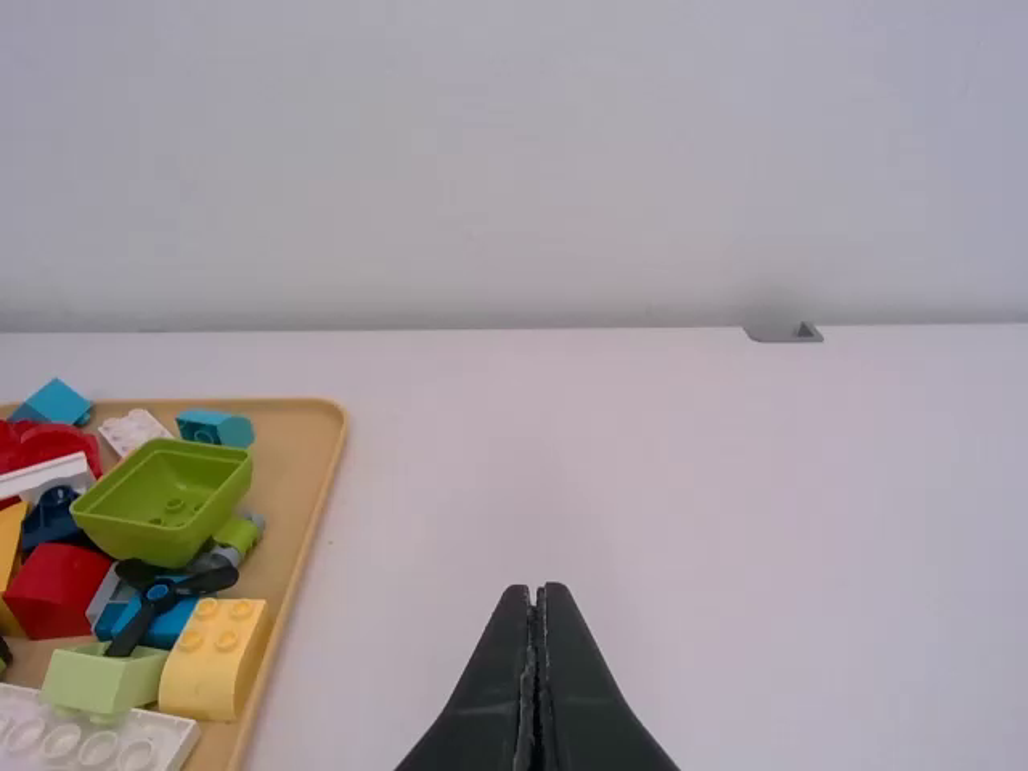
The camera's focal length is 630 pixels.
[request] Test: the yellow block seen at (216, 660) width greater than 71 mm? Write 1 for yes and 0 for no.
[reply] 0
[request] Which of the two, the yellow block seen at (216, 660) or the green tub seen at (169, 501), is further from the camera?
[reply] the green tub
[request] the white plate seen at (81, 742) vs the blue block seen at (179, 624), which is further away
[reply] the blue block
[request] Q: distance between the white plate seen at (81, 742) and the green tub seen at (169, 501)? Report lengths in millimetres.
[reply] approximately 124 mm
